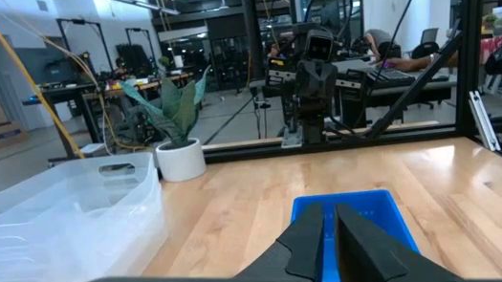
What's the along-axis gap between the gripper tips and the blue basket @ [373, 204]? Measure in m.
Still 0.232 m.
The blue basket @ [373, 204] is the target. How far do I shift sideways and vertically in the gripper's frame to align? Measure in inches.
It's 3.1 in to the right and 4.4 in down in the gripper's frame.
